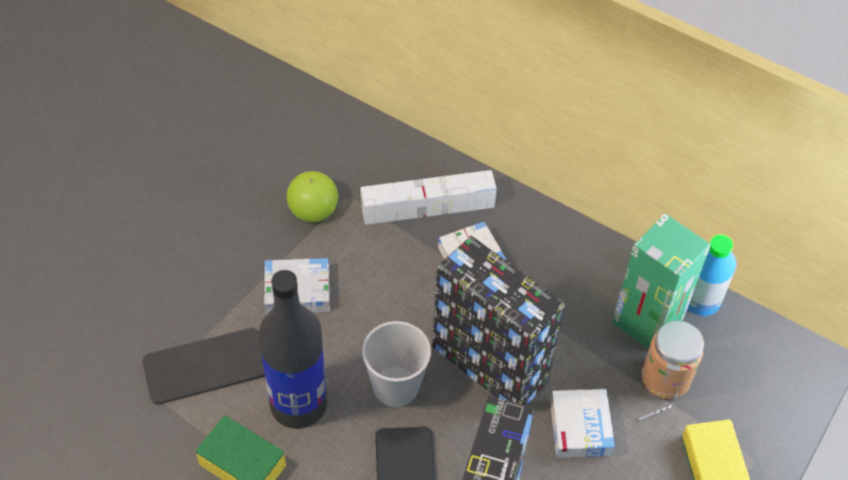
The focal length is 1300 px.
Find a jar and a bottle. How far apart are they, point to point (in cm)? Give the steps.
Jar: at (672, 359), depth ≈ 166.5 cm
Bottle: at (293, 356), depth ≈ 155.4 cm
Difference across the image ≈ 47.5 cm
Depth difference = 166.5 - 155.4 = 11.1 cm
Distance = √(difference across the image² + depth difference²) = √(47.5² + 11.1²) = 48.8 cm
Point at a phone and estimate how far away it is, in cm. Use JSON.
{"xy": [203, 366], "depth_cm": 174.9}
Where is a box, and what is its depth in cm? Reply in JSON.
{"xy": [308, 282], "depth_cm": 180.4}
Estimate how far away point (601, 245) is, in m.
1.889
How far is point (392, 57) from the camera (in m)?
2.231
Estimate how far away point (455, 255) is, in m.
1.627
